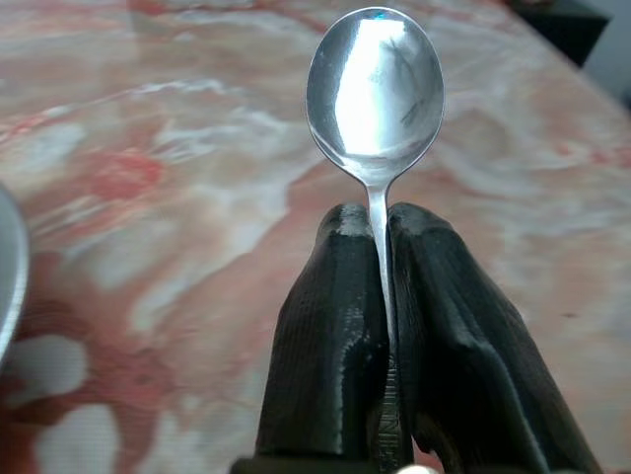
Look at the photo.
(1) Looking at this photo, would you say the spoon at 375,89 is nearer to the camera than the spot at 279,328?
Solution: No.
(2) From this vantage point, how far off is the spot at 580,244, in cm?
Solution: Around 18.8 centimeters.
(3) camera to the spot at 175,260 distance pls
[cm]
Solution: Depth: 16.1 centimeters.
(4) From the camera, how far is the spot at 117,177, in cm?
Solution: 20.1 centimeters.
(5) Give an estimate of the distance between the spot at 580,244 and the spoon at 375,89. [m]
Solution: Close to 0.145 meters.
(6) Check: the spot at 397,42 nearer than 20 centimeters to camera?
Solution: Yes.
